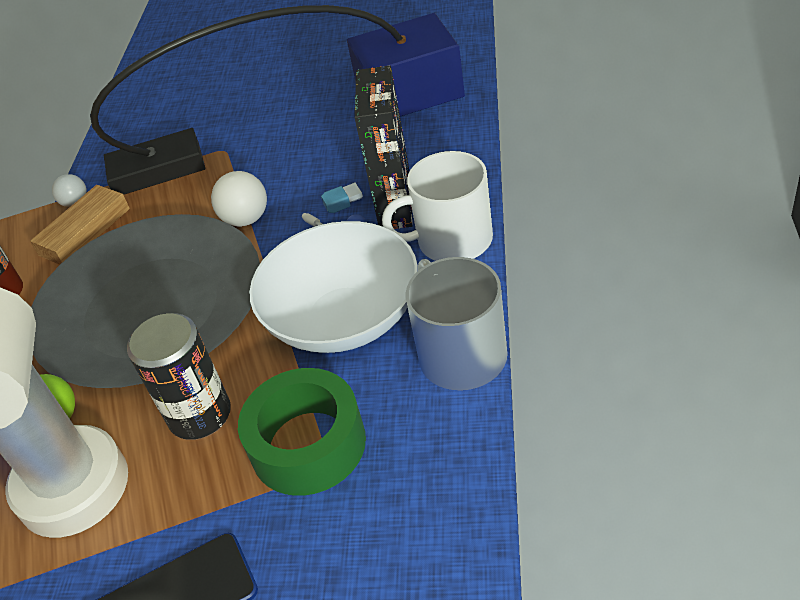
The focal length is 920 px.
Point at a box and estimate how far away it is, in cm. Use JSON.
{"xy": [382, 142], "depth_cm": 99.5}
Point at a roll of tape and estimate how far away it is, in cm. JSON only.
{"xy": [290, 404], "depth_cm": 89.7}
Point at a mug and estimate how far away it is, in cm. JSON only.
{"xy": [457, 301], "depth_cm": 94.1}
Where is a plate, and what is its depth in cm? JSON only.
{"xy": [139, 289], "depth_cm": 107.1}
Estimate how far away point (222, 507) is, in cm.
85.2
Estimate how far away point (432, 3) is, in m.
1.441
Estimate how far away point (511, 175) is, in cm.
233.6
